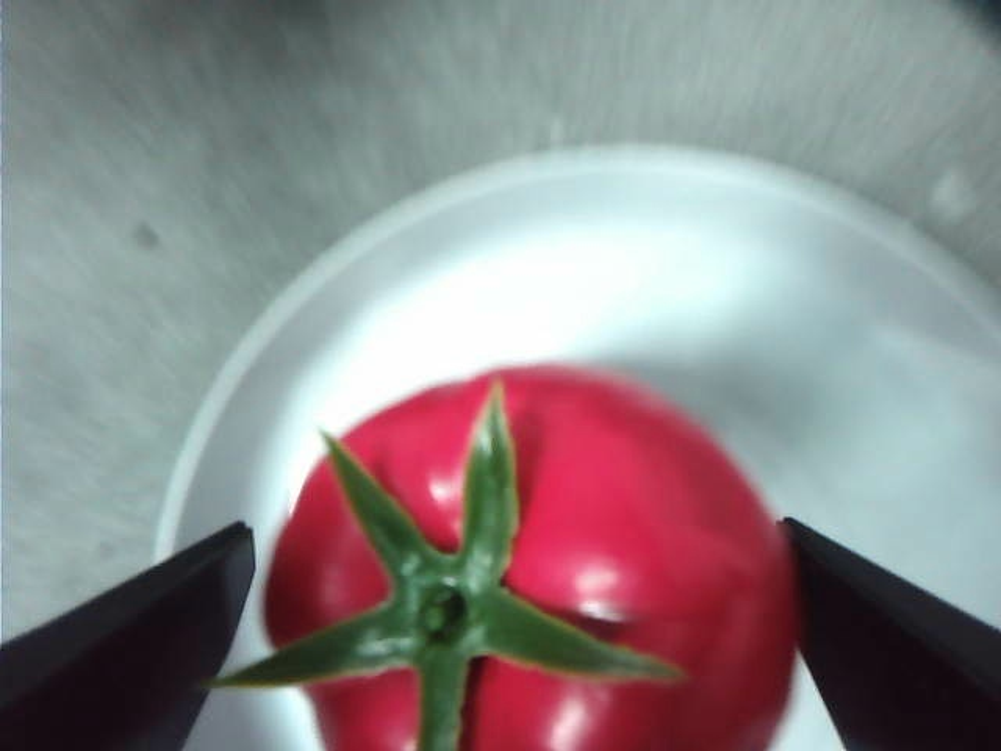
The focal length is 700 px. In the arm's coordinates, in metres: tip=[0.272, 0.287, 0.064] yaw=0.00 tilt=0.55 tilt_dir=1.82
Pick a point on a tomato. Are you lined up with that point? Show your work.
Tomato: at (648, 546)
Where the gripper would land: (518, 543)
Offset right in the picture ≈ 0.021 m
Offset up in the picture ≈ 0.002 m
Picture right, in the arm's axes = (cos(yaw), sin(yaw)) = (cos(0.00), sin(0.00)) = (1.000, 0.000)
Picture up, in the arm's axes = (-sin(yaw), cos(yaw)) = (0.000, 1.000)
Move = offset right × picture right + offset up × picture up = 0.021 × (1.000, 0.000) + 0.002 × (0.000, 1.000) = (0.021, 0.002) m
Target = tip + move = (0.272, 0.287) + (0.021, 0.002) = (0.293, 0.289) m
Distance to move = √(0.021² + 0.002²) = 0.021 m
Lined up (within 0.02 m)? 0.021 ≥ 0.02, so no
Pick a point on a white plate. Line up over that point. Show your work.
White plate: at (829, 343)
Where the gripper would land: (518, 543)
Offset right in the picture ≈ 0.063 m
Offset up in the picture ≈ 0.041 m
Picture right, in the arm's axes = (cos(yaw), sin(yaw)) = (cos(0.00), sin(0.00)) = (1.000, 0.000)
Picture up, in the arm's axes = (-sin(yaw), cos(yaw)) = (0.000, 1.000)
Move = offset right × picture right + offset up × picture up = 0.063 × (1.000, 0.000) + 0.041 × (0.000, 1.000) = (0.063, 0.041) m
Target = tip + move = (0.272, 0.287) + (0.063, 0.041) = (0.335, 0.328) m
Distance to move = √(0.063² + 0.041²) = 0.075 m
Lined up before the move (within 0.02 m)? 0.075 ≥ 0.02, so no
